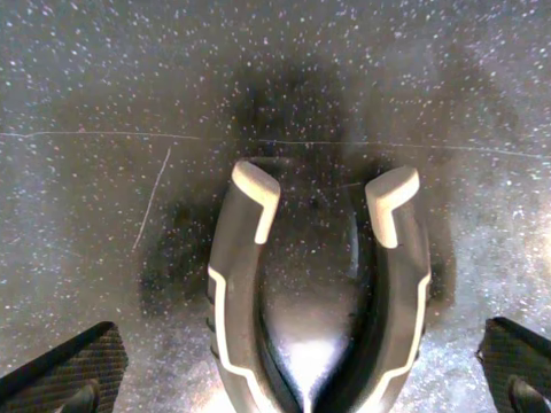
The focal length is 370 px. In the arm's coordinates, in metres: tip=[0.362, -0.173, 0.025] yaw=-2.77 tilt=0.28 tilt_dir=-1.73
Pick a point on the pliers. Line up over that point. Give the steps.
Pliers: at (366, 382)
Spot straight below the gripper: (291, 318)
Gap right in the picture: about 0.020 m
Gap up in the picture: about -0.012 m
Picture right, in the arm's axes = (cos(yaw), sin(yaw)) = (cos(-2.77), sin(-2.77)) = (-0.932, -0.363)
Picture up, in the arm's axes = (-sin(yaw), cos(yaw)) = (0.363, -0.932)
Move = gap right * picture right + gap up * picture up = 0.020 * (-0.932, -0.363) + (-0.012) * (0.363, -0.932) = (-0.023, 0.004) m
New position = tip + move = (0.362, -0.173) + (-0.023, 0.004) = (0.339, -0.169) m
Distance to move = sqrt((-0.023)^2 + 0.004^2) = 0.023 m
Lined up already (within 0.02 m)? 0.023 >= 0.02, so no
